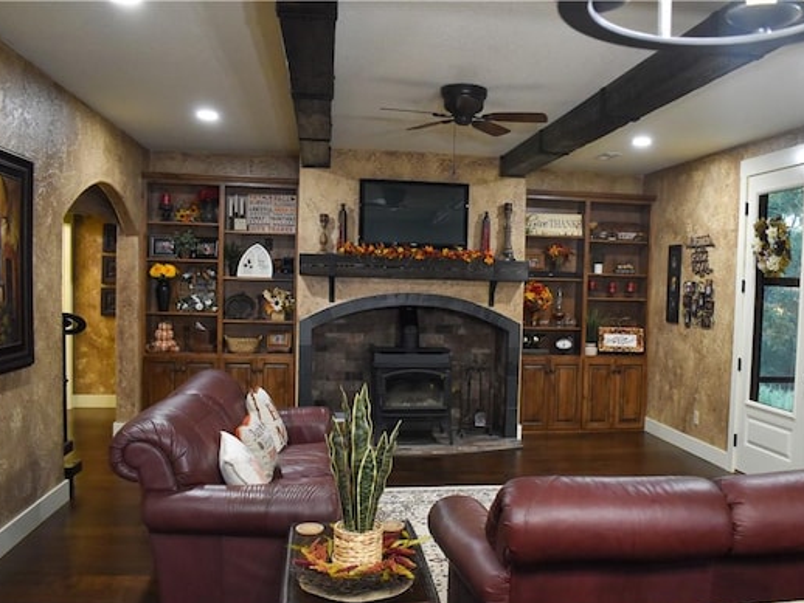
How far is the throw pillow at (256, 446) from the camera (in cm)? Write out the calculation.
Edge pixels: (243, 419), (275, 469)
Physical size ≈ 30.0 cm
Size in pixels = √((275 - 243)² + (469 - 419)²) = 59 px
Focal length ≈ 740 px
Distance from the camera = focal length × physical size / size in pixels = 740 × 30.0 / 59 = 376.3 cm
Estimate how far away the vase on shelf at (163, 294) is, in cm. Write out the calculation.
Edge pixels: (163, 278), (163, 311)
Physical size ≈ 32.3 cm
Size in pixels = 311 - 278 = 33 px
Distance from the camera = focal length × physical size / size in pixels = 740 × 32.3 / 33 = 724.3 cm
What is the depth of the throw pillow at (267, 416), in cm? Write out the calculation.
Edge pixels: (250, 390), (284, 448)
Physical size ≈ 39.0 cm
Size in pixels = √((284 - 250)² + (448 - 390)²) = 67 px
Distance from the camera = focal length × physical size / size in pixels = 740 × 39.0 / 67 = 430.7 cm
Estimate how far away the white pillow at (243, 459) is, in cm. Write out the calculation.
Edge pixels: (222, 430), (257, 485)
Physical size ≈ 27.9 cm
Size in pixels = √((257 - 222)² + (485 - 430)²) = 65 px
Distance from the camera = focal length × physical size / size in pixels = 740 × 27.9 / 65 = 317.6 cm
